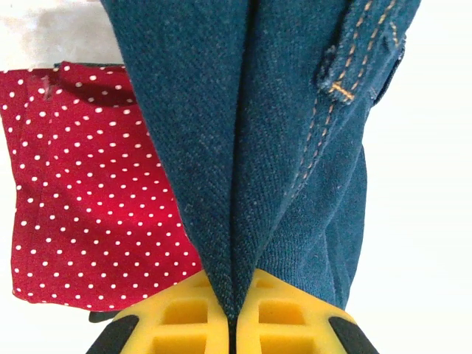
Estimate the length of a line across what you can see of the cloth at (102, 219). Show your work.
True size ≈ 18.8 cm
Edges: (91, 67), (109, 310)
Apparent size = √((109 − 91)² + (310 − 67)²) = 244 px
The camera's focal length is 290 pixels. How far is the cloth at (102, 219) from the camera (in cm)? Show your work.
Depth = focal length × true size / apparent size = 290 × 18.8 / 244 = 22.3 cm
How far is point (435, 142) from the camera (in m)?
0.325
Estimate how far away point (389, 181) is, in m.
0.323
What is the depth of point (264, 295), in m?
0.073
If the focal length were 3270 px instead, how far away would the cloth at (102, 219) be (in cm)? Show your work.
Depth = focal length × true size / apparent size = 3270 × 18.8 / 244 = 252.0 cm
